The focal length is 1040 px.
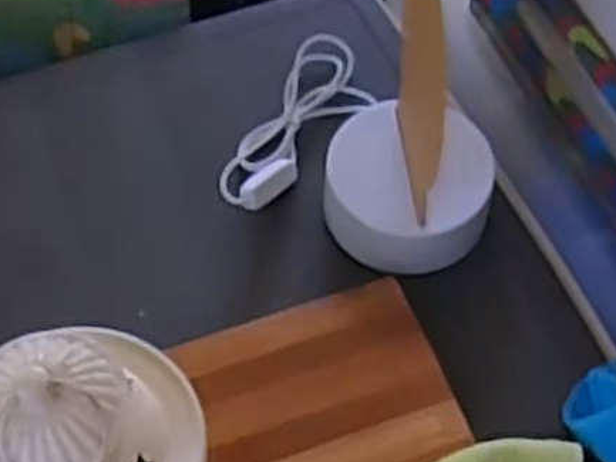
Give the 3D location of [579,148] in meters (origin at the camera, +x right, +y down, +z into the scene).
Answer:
(0.158, -0.048, 0.608)

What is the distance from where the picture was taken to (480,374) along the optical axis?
22.34 inches

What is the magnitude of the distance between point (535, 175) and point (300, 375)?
22.2 centimetres

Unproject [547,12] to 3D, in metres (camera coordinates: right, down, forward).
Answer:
(0.136, -0.125, 0.593)

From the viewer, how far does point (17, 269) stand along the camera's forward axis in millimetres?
592

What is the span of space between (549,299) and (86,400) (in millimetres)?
306

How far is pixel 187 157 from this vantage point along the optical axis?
0.636 metres

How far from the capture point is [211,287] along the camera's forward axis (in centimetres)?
59.5

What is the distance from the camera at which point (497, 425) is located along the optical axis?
0.558 meters

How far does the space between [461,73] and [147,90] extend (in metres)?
0.210

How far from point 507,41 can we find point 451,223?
0.152 metres

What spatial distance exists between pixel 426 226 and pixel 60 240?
212mm

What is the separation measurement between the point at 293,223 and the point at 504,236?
12.2cm

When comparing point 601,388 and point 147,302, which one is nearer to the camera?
point 601,388

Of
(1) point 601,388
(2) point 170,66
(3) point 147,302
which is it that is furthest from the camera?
(2) point 170,66

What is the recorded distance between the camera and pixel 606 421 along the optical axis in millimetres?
516

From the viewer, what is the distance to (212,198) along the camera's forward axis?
61.9 cm

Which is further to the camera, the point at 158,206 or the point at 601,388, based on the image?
the point at 158,206

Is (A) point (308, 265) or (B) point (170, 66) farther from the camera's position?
(B) point (170, 66)

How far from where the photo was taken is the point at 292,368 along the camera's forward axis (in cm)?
53.6

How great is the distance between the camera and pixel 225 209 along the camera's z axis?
2.019 ft

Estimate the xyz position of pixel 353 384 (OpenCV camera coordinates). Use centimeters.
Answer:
(2.3, 7.9, 53.7)

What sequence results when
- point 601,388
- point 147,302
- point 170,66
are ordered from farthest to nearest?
point 170,66 > point 147,302 > point 601,388
